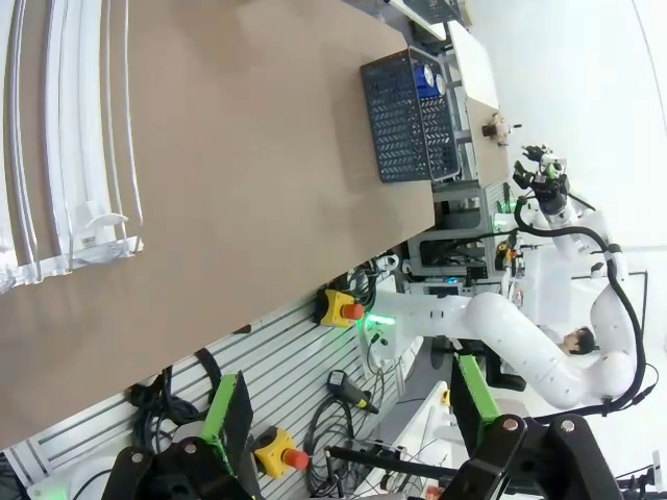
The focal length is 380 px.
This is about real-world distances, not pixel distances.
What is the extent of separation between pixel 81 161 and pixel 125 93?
0.334 feet

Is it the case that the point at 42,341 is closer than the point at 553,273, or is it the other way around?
the point at 42,341

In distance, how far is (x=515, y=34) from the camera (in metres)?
3.352

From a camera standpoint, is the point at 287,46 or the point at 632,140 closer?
the point at 287,46

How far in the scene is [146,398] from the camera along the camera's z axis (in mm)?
488

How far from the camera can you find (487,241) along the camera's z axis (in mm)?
2500

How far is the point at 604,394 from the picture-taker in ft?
2.067

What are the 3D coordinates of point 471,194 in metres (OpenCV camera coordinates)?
(0.928, -0.421, 2.443)

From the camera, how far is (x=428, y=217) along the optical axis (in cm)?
106.1

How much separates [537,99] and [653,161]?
1448 mm

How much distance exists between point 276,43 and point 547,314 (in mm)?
3020

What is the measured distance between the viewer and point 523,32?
328.4cm

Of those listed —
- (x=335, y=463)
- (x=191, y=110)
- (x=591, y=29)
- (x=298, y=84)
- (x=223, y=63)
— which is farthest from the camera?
(x=591, y=29)

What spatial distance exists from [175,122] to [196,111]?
0.038m

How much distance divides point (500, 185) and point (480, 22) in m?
2.192

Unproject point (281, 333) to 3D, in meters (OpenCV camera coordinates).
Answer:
(-0.110, 0.161, 0.771)

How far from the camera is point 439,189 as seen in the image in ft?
8.798

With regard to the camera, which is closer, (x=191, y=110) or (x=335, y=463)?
(x=191, y=110)

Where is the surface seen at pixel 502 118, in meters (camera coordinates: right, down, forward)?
(1.337, -1.099, 2.683)

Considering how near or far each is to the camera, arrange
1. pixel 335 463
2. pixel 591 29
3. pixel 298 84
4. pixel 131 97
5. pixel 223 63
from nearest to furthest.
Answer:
pixel 131 97
pixel 223 63
pixel 298 84
pixel 335 463
pixel 591 29

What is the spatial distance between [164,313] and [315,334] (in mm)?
484

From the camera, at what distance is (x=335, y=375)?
885 millimetres

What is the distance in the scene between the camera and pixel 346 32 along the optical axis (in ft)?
2.440
